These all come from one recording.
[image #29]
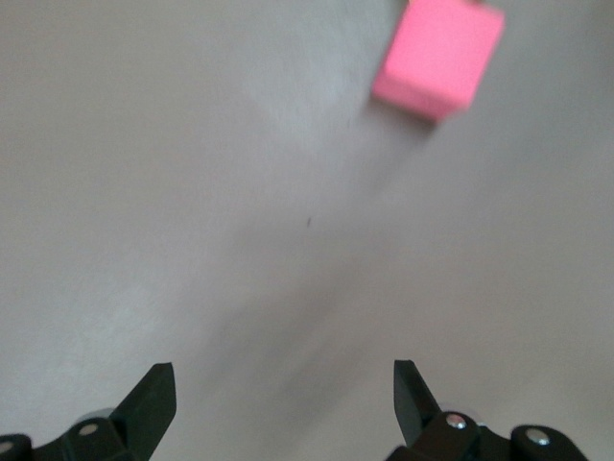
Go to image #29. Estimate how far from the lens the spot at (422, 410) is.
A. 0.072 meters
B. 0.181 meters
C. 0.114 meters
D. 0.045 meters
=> C. 0.114 meters
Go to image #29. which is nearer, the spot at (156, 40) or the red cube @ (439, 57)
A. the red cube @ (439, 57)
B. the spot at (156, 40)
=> A. the red cube @ (439, 57)
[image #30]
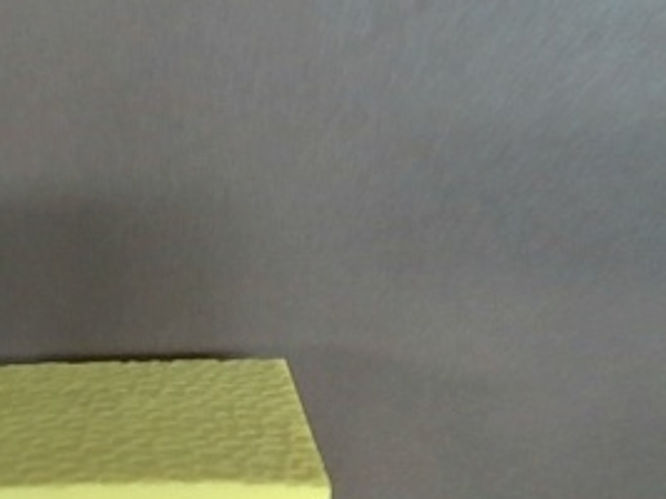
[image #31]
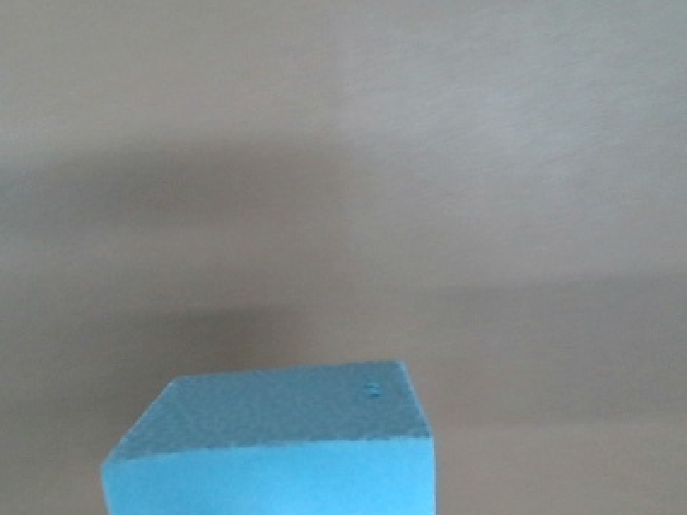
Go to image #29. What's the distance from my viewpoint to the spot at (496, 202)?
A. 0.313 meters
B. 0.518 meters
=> A. 0.313 meters
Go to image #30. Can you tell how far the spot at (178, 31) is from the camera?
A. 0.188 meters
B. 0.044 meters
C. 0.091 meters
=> A. 0.188 meters
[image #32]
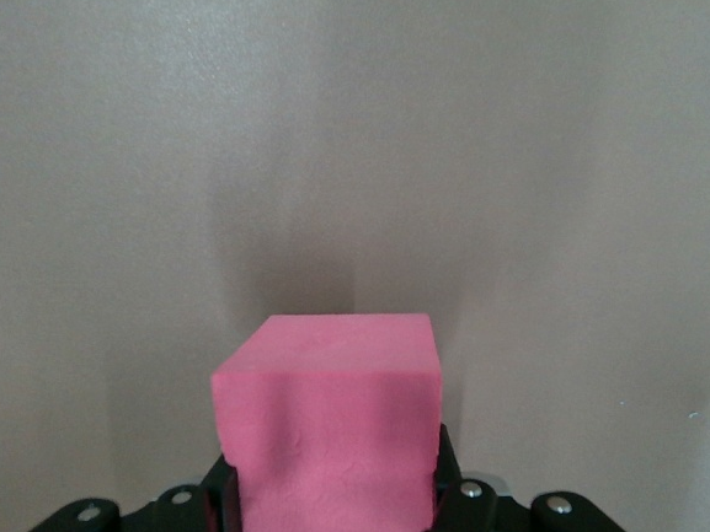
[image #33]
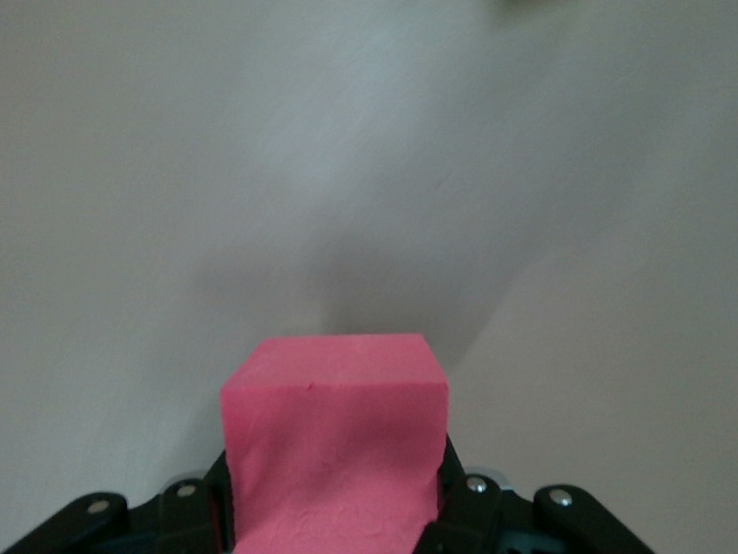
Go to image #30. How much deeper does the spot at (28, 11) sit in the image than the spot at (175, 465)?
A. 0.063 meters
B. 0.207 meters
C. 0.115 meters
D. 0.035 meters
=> A. 0.063 meters
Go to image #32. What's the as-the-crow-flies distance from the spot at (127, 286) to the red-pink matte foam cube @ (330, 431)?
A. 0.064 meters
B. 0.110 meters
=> B. 0.110 meters
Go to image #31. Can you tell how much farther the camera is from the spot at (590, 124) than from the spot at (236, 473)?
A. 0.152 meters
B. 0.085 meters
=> A. 0.152 meters
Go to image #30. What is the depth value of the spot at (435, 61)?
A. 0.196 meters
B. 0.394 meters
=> A. 0.196 meters
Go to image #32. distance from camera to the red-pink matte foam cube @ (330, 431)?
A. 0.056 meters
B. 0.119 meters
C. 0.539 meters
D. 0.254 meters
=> B. 0.119 meters
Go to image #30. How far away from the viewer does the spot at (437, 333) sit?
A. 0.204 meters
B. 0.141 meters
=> A. 0.204 meters
